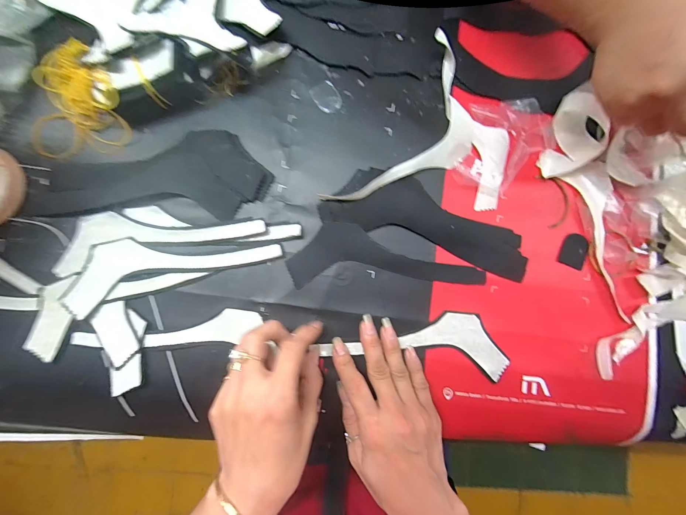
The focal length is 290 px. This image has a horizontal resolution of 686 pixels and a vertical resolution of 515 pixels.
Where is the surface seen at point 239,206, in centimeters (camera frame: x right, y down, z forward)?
(-9.8, -4.8, 27.3)

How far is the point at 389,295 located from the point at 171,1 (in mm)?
335

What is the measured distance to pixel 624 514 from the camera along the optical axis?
3.323 feet

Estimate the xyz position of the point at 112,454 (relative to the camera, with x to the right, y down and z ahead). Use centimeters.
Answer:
(-74.0, 63.2, 92.3)

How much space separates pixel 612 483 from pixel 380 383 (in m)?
1.38

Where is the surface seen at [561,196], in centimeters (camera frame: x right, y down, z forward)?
(22.1, -6.1, 29.1)

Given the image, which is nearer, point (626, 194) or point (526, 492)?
point (626, 194)

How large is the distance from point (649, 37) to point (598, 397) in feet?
0.99

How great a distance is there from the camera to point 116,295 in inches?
10.23

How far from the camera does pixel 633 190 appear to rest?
0.933ft

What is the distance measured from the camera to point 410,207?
0.915 feet

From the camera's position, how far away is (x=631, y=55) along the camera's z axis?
201 mm

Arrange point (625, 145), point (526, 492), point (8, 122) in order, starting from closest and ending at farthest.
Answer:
point (8, 122)
point (625, 145)
point (526, 492)

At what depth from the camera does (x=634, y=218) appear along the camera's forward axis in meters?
0.29

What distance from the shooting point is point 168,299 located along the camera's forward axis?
26.7 cm

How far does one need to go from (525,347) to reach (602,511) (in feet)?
4.26

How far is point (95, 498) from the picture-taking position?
3.019 ft

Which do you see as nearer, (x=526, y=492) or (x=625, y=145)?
(x=625, y=145)

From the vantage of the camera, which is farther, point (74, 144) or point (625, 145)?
point (625, 145)

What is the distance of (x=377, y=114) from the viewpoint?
28.5 cm

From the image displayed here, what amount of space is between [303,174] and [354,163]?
0.05 meters

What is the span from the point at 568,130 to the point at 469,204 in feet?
0.40

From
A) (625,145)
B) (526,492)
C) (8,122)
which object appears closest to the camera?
(8,122)
